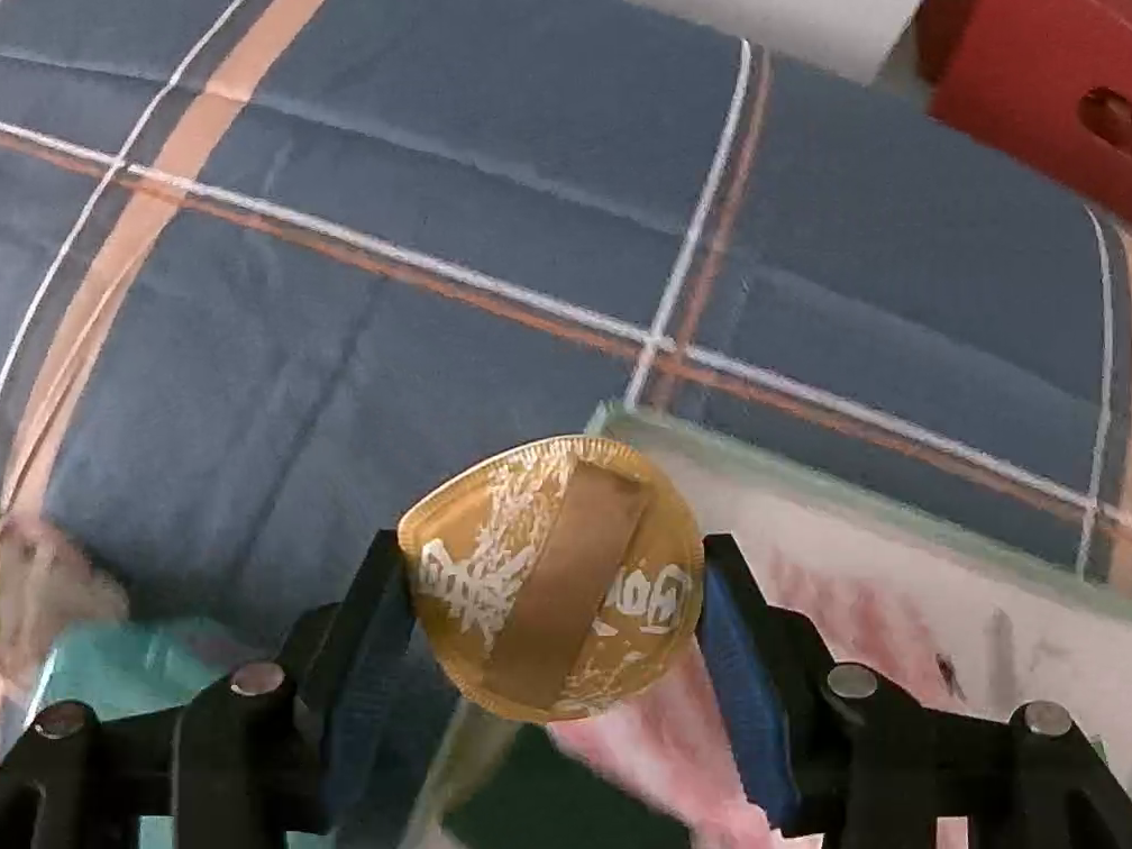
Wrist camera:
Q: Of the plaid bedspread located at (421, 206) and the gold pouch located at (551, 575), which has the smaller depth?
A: gold pouch
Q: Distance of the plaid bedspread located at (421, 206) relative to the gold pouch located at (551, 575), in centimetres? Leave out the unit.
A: 17.5
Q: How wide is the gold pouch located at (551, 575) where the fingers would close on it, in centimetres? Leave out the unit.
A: 5.0
